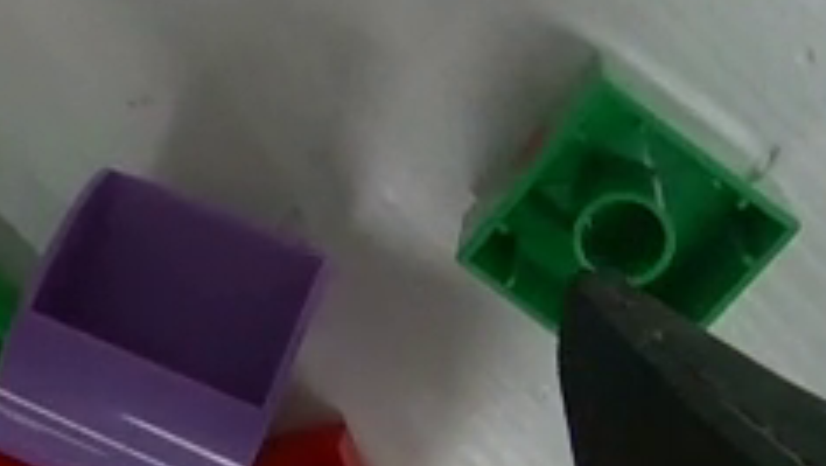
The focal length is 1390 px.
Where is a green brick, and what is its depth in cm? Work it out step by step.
Location: (610, 190)
Endpoints: (522, 159), (722, 307)
Span in pixels = sqrt((722 - 522)^2 + (307 - 159)^2) = 249 px
Actual span: about 3.3 cm
Depth = focal length * actual span / span in pixels = 1390 * 3.3 / 249 = 18.4 cm
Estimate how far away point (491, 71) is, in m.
0.200
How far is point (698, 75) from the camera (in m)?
0.194
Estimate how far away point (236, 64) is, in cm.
20.8
